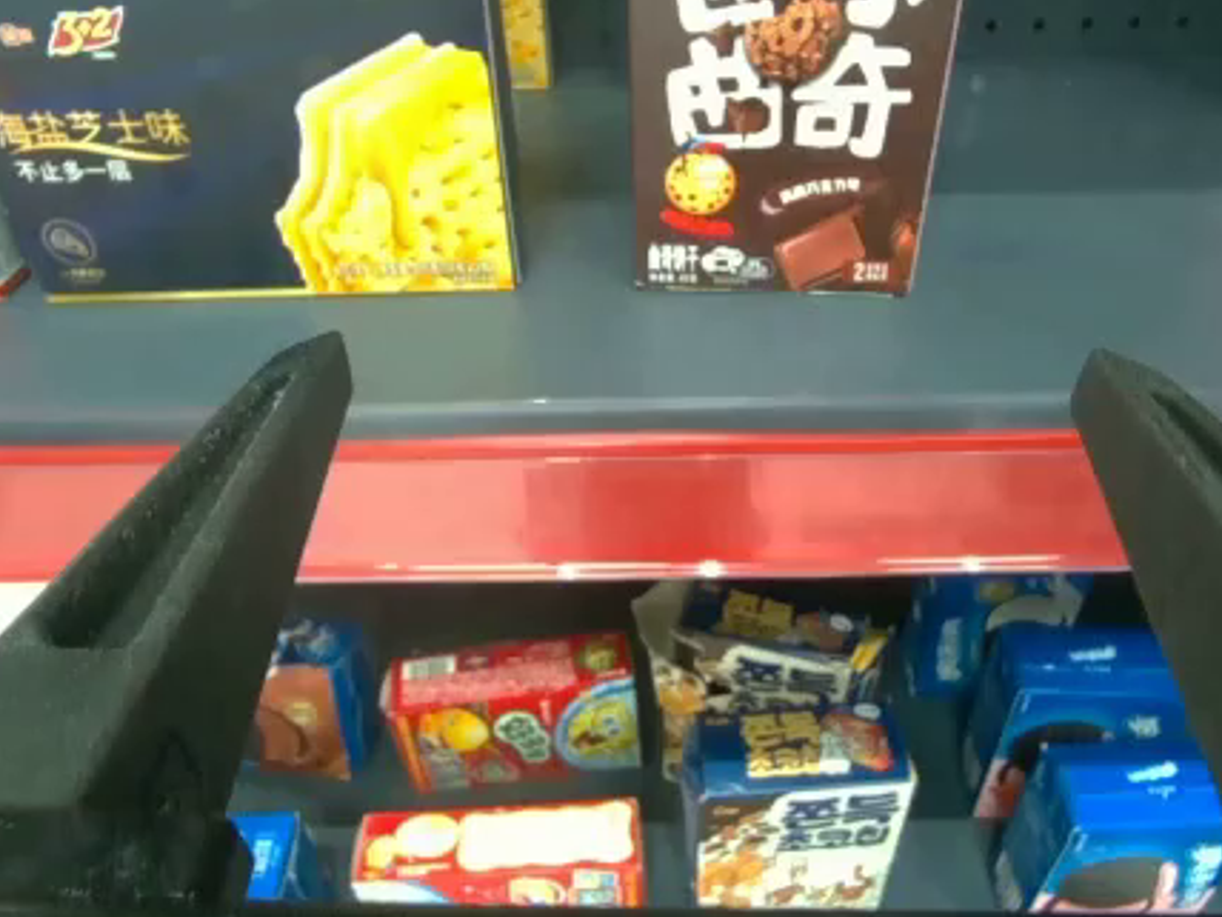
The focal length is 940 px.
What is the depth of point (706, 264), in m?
0.294
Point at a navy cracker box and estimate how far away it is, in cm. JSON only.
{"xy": [212, 115], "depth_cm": 26.7}
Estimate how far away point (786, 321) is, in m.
0.285
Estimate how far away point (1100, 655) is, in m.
0.534
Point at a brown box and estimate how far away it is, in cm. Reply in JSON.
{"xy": [803, 89], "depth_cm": 26.0}
